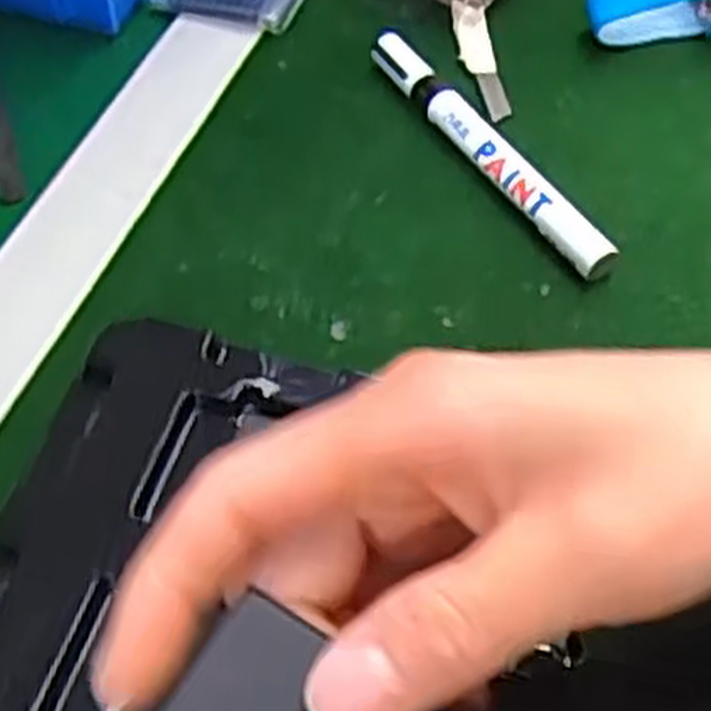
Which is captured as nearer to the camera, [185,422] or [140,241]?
[185,422]

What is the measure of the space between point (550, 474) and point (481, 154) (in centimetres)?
23.8

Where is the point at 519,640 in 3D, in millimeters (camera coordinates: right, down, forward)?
(29, 51, 203)

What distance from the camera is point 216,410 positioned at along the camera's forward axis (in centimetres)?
34.8

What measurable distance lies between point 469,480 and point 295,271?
210mm

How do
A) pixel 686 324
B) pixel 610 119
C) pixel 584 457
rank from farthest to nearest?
1. pixel 610 119
2. pixel 686 324
3. pixel 584 457

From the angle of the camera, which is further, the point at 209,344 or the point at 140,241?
the point at 140,241

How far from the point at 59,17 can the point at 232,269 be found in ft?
0.528

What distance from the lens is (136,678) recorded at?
0.209 meters

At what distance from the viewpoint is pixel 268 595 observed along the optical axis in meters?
0.224

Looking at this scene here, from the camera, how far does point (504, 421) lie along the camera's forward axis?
0.209 m

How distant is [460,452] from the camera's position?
209 millimetres

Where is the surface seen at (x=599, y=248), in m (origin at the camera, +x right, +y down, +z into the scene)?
(0.086, -0.038, 0.392)

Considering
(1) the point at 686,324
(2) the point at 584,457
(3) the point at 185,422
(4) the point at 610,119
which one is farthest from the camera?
(4) the point at 610,119

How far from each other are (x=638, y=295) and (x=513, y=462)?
21.3cm

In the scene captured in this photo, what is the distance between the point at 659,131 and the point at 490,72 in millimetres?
74

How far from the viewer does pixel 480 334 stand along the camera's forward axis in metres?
0.399

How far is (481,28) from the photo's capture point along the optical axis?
1.532 feet

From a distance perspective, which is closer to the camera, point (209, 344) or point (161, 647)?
point (161, 647)

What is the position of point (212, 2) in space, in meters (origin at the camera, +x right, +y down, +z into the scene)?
(-0.062, -0.153, 0.480)

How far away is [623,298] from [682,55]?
140 mm

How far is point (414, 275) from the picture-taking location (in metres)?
0.410

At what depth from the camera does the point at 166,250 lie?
0.412 meters
